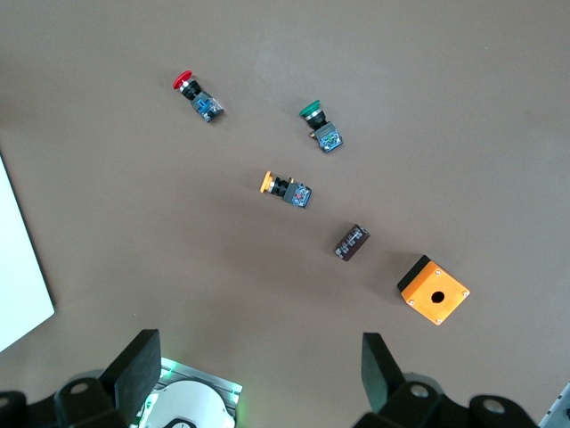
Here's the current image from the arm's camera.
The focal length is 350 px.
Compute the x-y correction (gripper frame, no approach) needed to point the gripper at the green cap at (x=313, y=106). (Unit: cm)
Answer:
Right: 5.6 cm / up: 18.5 cm
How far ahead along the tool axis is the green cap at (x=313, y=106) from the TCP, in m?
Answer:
0.397 m
